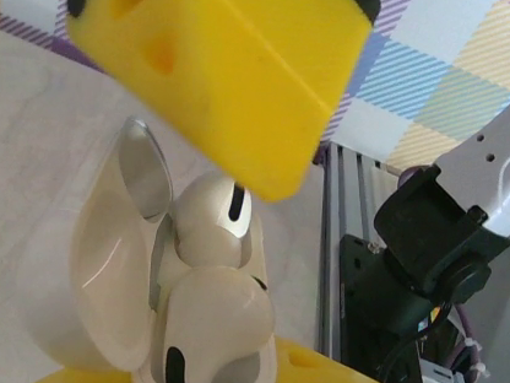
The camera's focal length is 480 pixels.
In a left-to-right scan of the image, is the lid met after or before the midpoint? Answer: before
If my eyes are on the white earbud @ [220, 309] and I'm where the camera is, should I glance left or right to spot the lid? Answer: left
